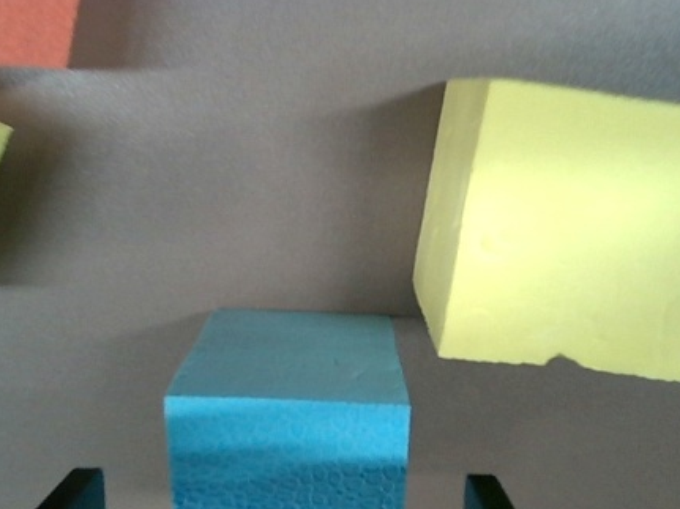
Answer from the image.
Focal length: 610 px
In the real scene, point <415, 112> and point <41, 341> are separated by 15cm, point to point.
Of point <489, 60> and point <497, 330>, the one farther from the camera is point <489, 60>.
The estimated depth of point <429, 55> from the camera is 18cm.
Between point <489, 60> and point <497, 330>, the distance is 8cm.
Point <123, 297> appears at a camera distance of 20cm.
The z-distance from the camera to point <106, 131> is 19cm.
